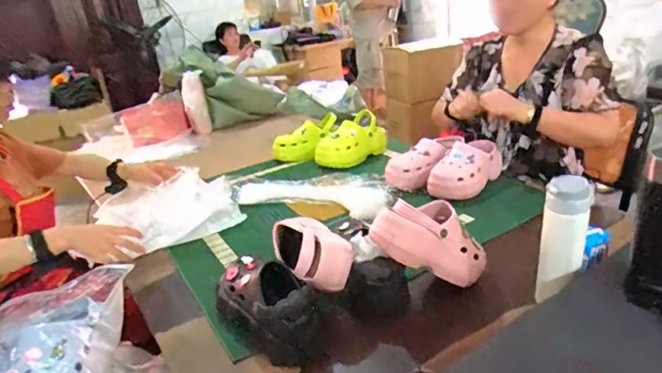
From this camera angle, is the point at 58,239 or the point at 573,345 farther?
the point at 58,239

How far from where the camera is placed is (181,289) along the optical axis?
3.320 ft

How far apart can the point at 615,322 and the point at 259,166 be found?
114.2 centimetres

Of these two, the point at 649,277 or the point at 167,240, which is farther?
the point at 167,240

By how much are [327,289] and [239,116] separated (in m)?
1.467

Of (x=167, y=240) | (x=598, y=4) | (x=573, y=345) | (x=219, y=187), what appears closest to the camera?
(x=573, y=345)

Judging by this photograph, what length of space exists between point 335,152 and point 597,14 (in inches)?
64.58

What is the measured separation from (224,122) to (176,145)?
35.6 centimetres

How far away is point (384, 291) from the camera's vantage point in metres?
0.818

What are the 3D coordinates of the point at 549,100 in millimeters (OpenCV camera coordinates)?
(585, -230, 1259)

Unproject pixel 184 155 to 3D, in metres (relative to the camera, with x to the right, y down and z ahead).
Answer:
(-0.541, -0.114, 1.734)

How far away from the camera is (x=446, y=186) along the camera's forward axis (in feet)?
3.846

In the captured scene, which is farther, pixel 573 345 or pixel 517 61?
pixel 517 61

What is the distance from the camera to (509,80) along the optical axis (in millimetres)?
1379

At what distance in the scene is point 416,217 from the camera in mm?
765

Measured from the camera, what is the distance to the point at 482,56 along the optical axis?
144.1 cm

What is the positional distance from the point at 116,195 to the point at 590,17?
2.231 meters

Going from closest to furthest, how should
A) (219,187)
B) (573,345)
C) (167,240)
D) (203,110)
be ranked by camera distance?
(573,345)
(167,240)
(219,187)
(203,110)

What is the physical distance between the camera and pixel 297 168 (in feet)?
4.916

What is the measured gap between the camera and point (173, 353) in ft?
2.661

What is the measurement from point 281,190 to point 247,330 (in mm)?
568

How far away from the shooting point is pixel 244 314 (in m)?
0.792

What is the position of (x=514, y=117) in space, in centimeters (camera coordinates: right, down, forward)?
(47.6, -17.8, 121.4)
